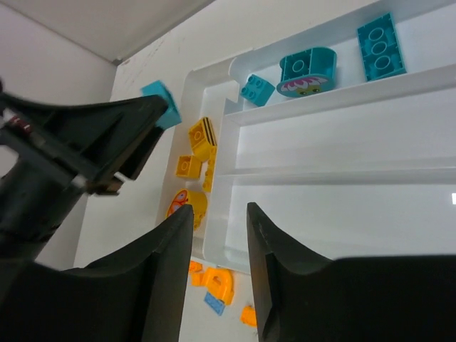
Relative to my fingertips, how far to the side is the small light blue lego at 377,38?
Right by 14.3 cm
How far must I push the gripper forward so the fingertips line up with the orange curved lego at 217,279?
4.2 cm
Are the gripper fingertips closer than 20 cm to the yellow-orange lego at 189,164? Reply YES or NO.
NO
